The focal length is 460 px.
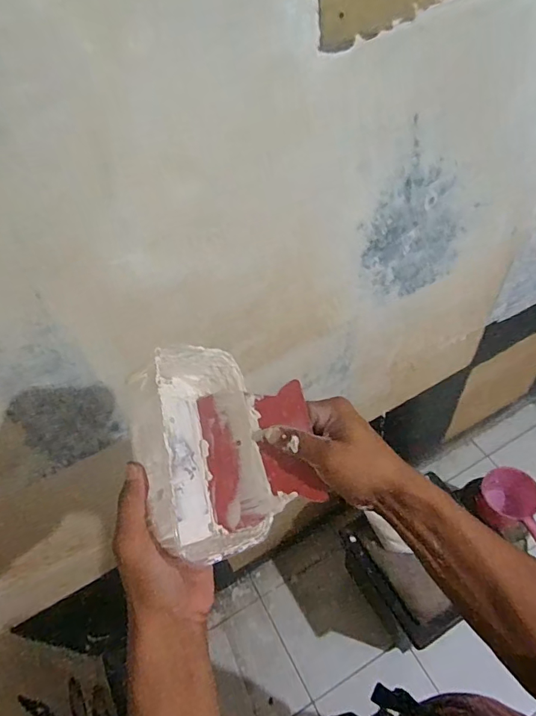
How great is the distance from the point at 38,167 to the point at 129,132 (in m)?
0.08

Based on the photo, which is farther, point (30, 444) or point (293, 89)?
point (30, 444)

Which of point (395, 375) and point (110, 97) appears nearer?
point (110, 97)

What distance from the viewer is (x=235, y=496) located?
0.41 metres

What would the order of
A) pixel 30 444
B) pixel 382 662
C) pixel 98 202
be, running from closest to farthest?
pixel 98 202 → pixel 30 444 → pixel 382 662

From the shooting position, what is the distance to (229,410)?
0.42 m

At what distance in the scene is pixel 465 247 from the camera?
2.562ft

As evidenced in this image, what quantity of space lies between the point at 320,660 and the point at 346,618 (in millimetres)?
127

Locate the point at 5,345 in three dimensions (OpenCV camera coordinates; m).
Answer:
(-0.272, -0.012, 0.489)

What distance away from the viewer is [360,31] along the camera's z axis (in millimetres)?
468

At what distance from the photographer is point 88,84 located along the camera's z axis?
0.38 metres

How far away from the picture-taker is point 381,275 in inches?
28.81

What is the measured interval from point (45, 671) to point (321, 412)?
0.89 m

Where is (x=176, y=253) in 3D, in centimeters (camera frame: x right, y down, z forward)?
(-10.0, -11.4, 51.8)

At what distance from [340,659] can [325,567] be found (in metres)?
0.23

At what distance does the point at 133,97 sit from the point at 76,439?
42.5cm

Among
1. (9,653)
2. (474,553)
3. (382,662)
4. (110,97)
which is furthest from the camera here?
(382,662)

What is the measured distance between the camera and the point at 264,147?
0.48 m

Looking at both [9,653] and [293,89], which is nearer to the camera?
[293,89]

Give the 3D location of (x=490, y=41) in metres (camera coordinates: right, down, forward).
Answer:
(0.262, -0.371, 0.556)

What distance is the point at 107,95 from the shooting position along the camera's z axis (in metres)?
0.39

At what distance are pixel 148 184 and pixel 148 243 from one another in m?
0.06

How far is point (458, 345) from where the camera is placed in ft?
3.36
